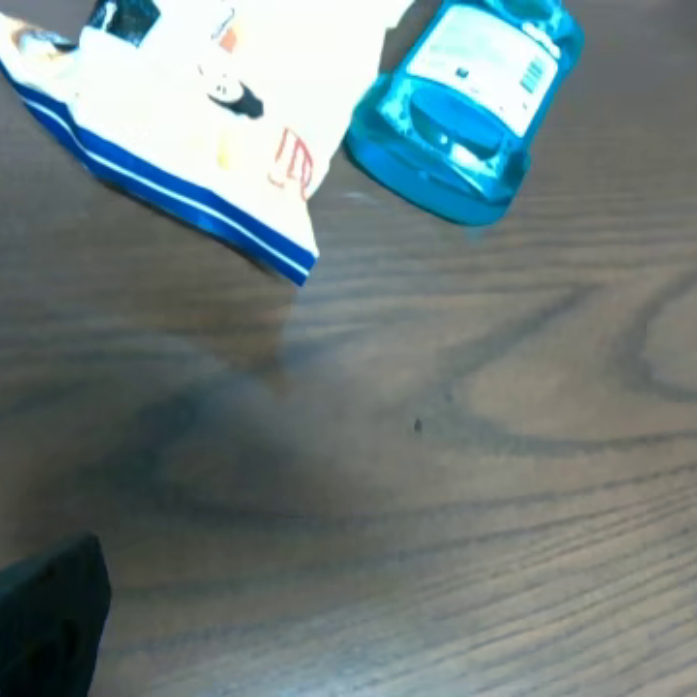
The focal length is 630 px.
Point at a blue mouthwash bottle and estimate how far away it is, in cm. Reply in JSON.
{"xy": [448, 117], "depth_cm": 26.0}
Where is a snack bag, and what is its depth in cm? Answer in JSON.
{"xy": [198, 95], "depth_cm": 20.4}
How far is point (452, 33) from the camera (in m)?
0.277
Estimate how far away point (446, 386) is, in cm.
24.8
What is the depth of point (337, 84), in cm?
24.8
